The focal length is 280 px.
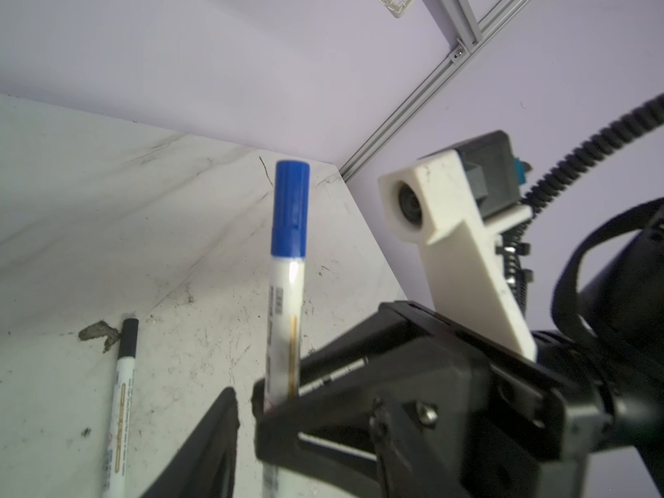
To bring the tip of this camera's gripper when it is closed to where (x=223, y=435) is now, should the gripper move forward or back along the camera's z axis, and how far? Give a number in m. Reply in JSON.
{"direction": "back", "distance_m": 0.019}

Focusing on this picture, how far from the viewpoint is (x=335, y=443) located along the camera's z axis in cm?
11.9

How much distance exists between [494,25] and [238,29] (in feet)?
1.675

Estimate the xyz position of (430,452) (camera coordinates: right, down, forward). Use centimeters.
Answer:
(2.3, 4.5, 7.0)

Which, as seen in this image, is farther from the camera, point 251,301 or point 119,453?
point 251,301

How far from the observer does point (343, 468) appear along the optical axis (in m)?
0.109

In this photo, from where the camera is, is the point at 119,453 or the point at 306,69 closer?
the point at 119,453

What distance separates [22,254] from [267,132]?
40.2 centimetres

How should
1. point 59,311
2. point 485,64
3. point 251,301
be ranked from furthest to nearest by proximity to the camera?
point 485,64 > point 251,301 > point 59,311

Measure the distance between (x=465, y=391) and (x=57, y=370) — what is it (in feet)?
0.965

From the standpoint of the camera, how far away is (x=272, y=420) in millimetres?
106

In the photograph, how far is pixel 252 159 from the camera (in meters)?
0.522

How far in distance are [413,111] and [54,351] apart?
0.740 meters

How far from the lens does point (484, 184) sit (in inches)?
4.52

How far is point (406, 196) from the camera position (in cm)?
12.6

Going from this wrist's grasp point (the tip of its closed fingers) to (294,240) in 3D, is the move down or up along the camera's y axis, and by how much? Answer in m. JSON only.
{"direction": "up", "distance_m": 0.053}

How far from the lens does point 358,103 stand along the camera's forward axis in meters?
0.604

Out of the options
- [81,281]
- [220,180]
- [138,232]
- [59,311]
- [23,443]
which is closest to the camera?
[23,443]

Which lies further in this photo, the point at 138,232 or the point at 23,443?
the point at 138,232

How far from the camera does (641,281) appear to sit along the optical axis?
0.423ft

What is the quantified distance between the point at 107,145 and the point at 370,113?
0.524 metres

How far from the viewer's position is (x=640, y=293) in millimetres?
129

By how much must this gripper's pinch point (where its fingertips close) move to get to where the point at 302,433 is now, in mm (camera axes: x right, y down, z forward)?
(-3, 17, 15)

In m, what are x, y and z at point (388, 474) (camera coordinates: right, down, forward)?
(0.016, 0.061, 0.083)

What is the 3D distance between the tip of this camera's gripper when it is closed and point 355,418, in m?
0.027

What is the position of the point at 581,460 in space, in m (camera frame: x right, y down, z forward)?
(0.078, 0.062, 0.096)

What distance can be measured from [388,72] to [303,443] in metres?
0.625
